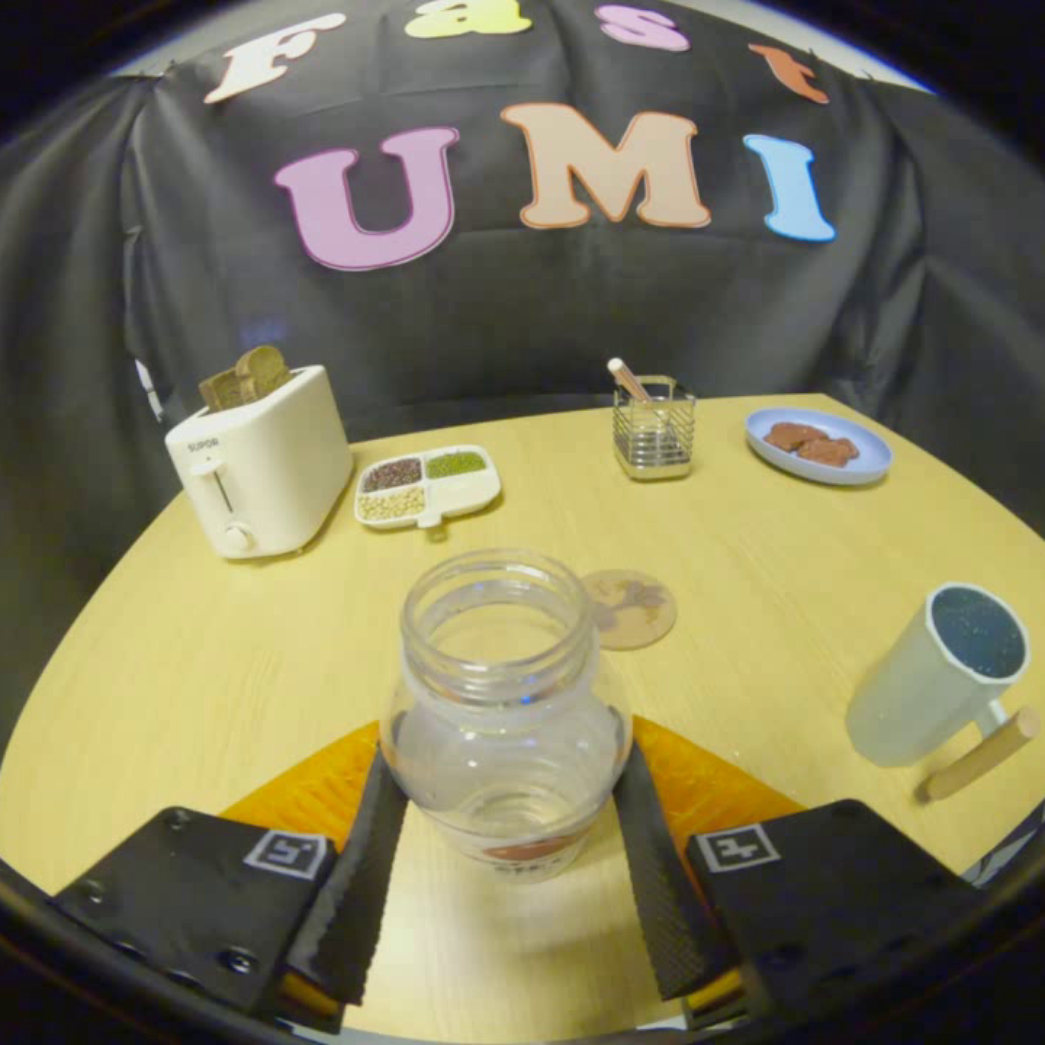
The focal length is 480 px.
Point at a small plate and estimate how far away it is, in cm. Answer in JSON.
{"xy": [864, 469], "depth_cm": 47.8}
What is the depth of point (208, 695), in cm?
29.1
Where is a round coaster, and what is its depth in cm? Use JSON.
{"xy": [632, 604], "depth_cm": 33.9}
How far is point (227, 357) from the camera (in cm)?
62.7
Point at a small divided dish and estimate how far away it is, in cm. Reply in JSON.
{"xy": [420, 491], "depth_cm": 47.8}
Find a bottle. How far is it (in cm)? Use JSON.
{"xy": [502, 738], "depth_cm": 9.3}
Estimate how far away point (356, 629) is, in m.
0.34
